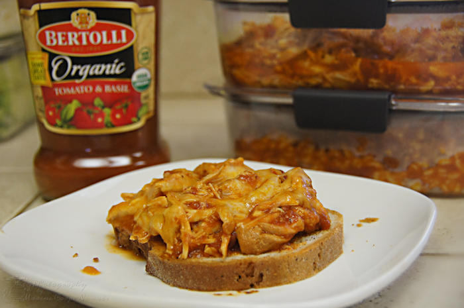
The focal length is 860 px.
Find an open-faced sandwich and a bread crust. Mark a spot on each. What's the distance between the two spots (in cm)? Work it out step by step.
Open-faced sandwich: at (228, 228), depth ≈ 44.3 cm
Bread crust: at (244, 265), depth ≈ 43.9 cm
Difference across the image ≈ 2.0 cm
Depth difference = 44.3 - 43.9 = 0.4 cm
Straight-line distance = sqrt(difference across the image^2 + depth difference^2) = sqrt(2.0^2 + 0.4^2) = 2.0 cm
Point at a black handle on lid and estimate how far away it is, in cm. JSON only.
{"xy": [341, 110], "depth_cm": 57.0}
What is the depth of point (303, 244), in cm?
45.4
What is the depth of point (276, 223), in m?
0.444
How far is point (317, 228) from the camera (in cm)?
47.0
